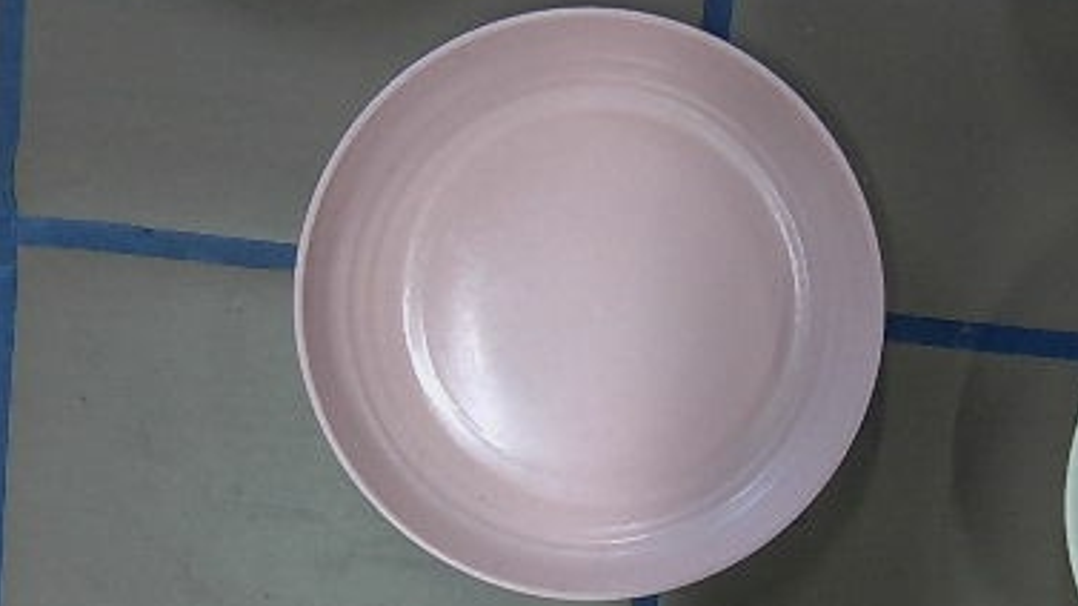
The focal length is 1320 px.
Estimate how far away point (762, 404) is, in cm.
47.9
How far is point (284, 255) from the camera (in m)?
0.475
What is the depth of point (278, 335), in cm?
47.9
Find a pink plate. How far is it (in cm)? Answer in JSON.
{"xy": [593, 267], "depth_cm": 47.4}
